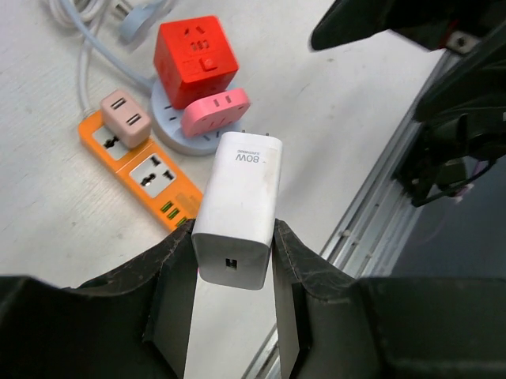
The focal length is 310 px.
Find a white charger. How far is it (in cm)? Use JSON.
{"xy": [234, 223], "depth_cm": 11.8}
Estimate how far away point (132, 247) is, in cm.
32.0
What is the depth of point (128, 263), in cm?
9.1
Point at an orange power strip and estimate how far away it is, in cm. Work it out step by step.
Position in the image: (145, 169)
Edges: (123, 184), (160, 148)
Size in the image = √((160 − 123)² + (184 − 148)²) = 52 px
Actual size ≈ 5.1 cm
Distance from the camera = focal length × actual size ÷ size in the image = 310 × 5.1 ÷ 52 = 30.4 cm
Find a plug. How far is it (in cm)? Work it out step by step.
Position in the image: (127, 120)
Edges: (106, 97), (145, 139)
Size in the image = √((145 − 106)² + (139 − 97)²) = 57 px
Actual size ≈ 4.7 cm
Distance from the camera = focal length × actual size ÷ size in the image = 310 × 4.7 ÷ 57 = 25.6 cm
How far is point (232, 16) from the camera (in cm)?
40.1
